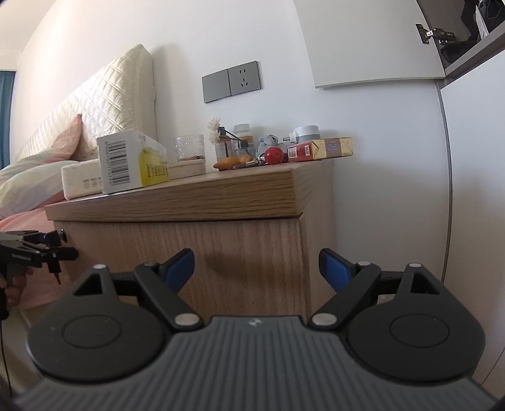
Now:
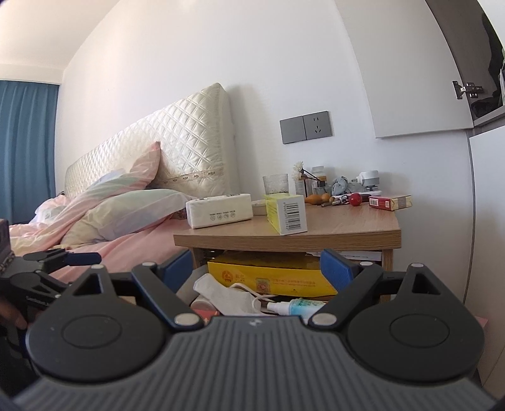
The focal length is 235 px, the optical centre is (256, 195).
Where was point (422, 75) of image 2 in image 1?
[376, 16]
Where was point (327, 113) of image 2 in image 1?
[256, 63]
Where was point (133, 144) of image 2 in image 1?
[62, 120]
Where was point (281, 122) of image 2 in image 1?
[203, 78]
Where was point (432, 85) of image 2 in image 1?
[389, 27]
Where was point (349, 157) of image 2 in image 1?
[282, 113]
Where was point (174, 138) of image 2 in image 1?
[92, 107]
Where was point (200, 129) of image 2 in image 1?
[115, 93]
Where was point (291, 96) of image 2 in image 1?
[216, 49]
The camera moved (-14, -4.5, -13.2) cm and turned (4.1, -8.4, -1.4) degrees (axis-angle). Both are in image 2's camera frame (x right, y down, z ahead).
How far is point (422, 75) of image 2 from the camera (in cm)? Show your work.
Same point in image 1: (376, 16)
Lens distortion: too large to triangulate
Depth by eye: about 51.9 cm
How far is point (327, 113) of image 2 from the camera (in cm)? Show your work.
Same point in image 1: (256, 63)
Lens distortion: too large to triangulate
Depth by eye: about 71.3 cm
